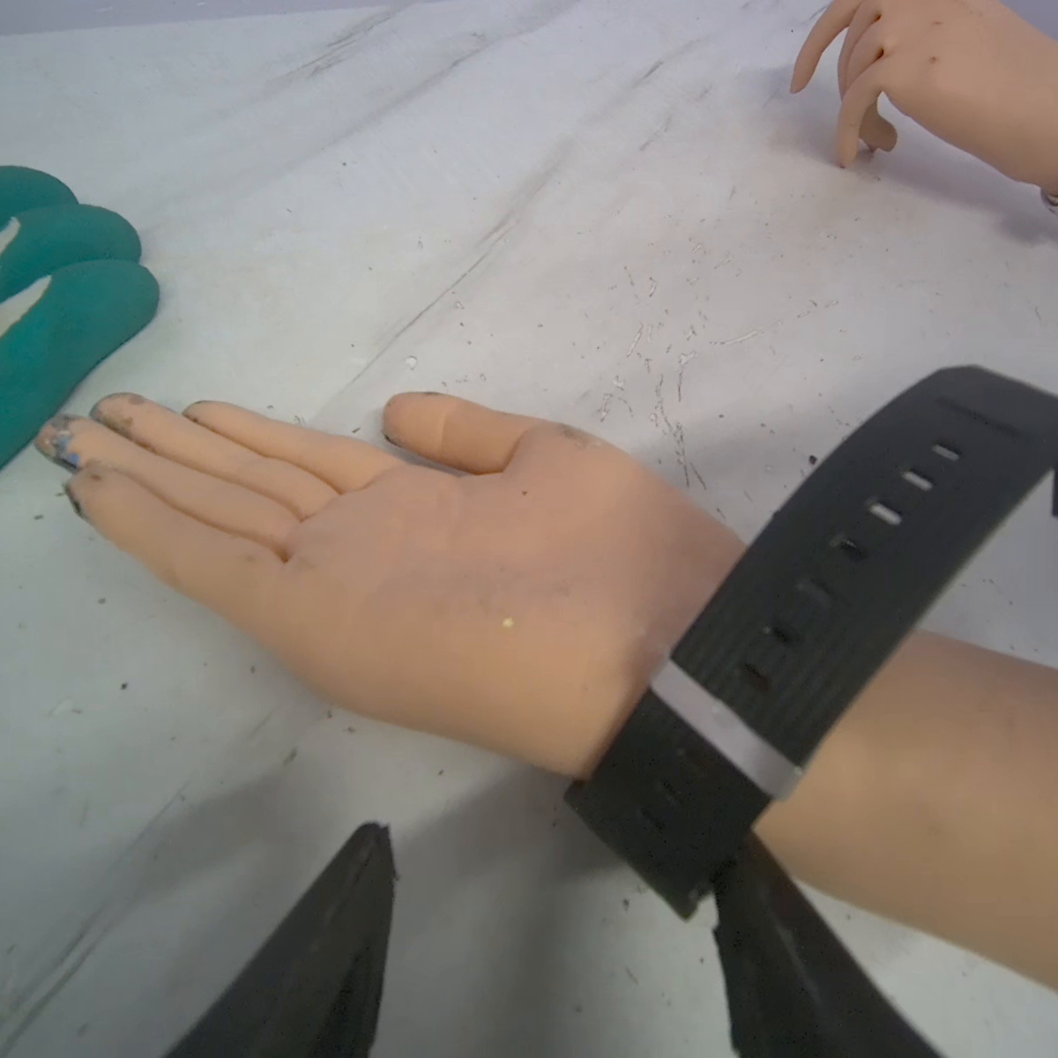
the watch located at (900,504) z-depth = 8.1 cm.
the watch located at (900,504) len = 8.8 cm.
